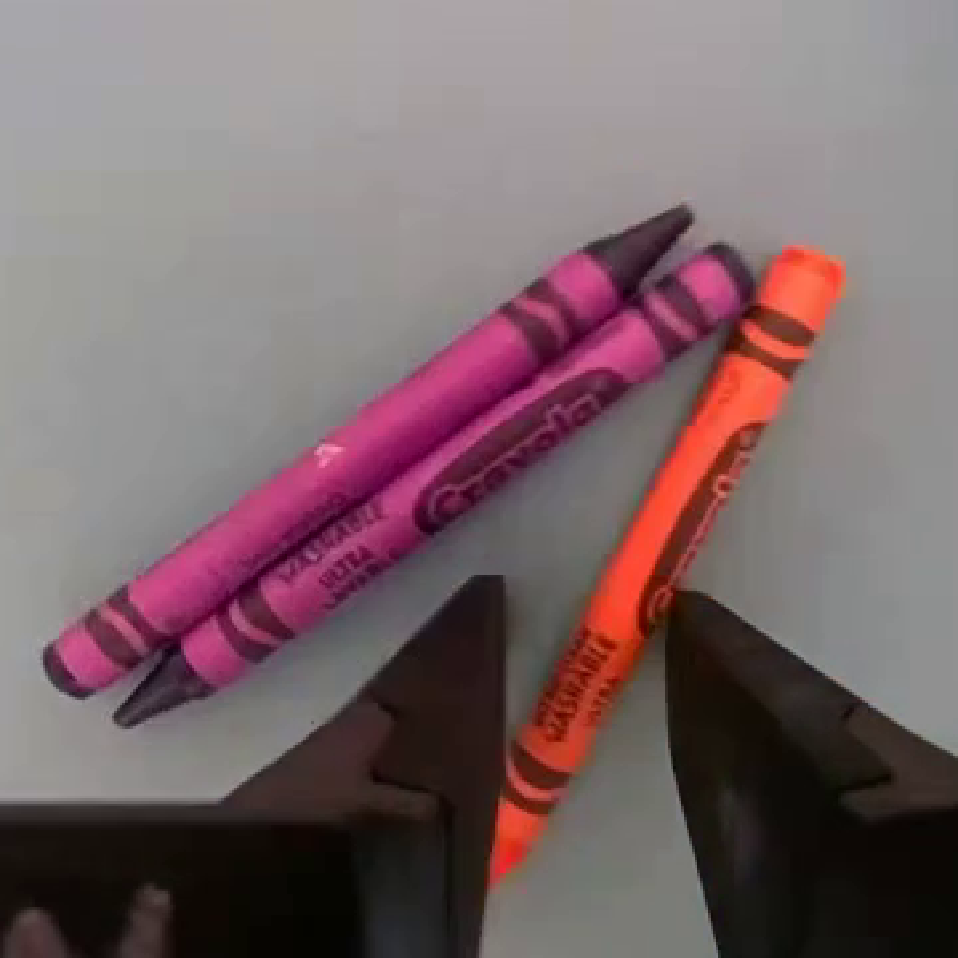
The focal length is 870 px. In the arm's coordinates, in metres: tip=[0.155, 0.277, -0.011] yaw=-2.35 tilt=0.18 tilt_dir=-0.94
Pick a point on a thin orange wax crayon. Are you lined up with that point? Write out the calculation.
Thin orange wax crayon: at (663, 541)
Going straight down, the gripper lands at: (572, 629)
Error right in the image: about 0.010 m
Error up in the image: about 0.013 m
Image right, in the arm's axes = (cos(yaw), sin(yaw)) = (cos(-2.35), sin(-2.35)) = (-0.703, -0.711)
Image up, in the arm's axes = (-sin(yaw), cos(yaw)) = (0.711, -0.703)
Move = error right * image right + error up * image up = 0.010 * (-0.703, -0.711) + 0.013 * (0.711, -0.703) = (0.002, -0.016) m
Goal = tip + move = (0.155, 0.277) + (0.002, -0.016) = (0.157, 0.261) m
Length of the move = sqrt(0.002^2 + (-0.016)^2) = 0.016 m
Lined up (within 0.02 m)? 0.016 < 0.02, so yes
